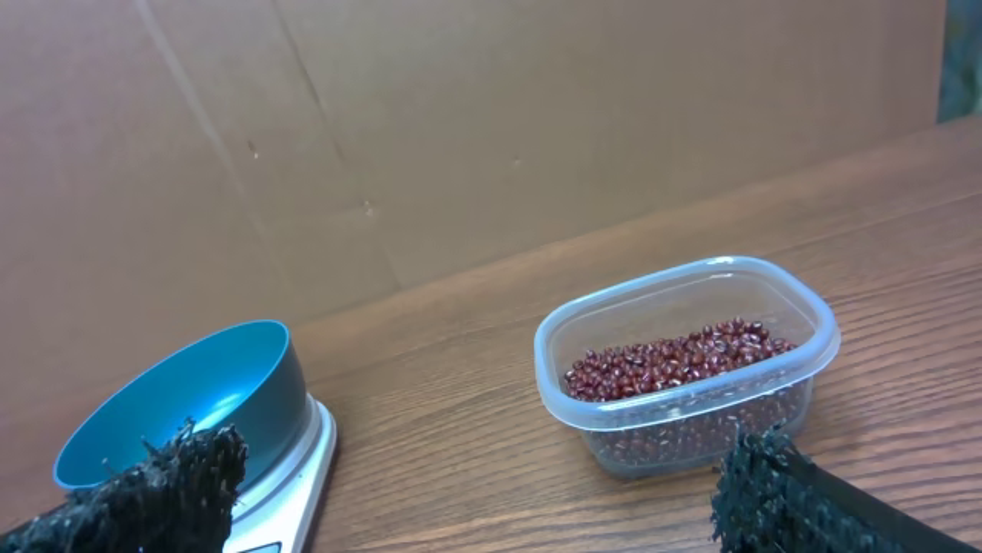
the bowl at (666, 430) - width:
6 inches
less depth (the bowl at (666, 430) vs the scale at (273, 509)):
the bowl
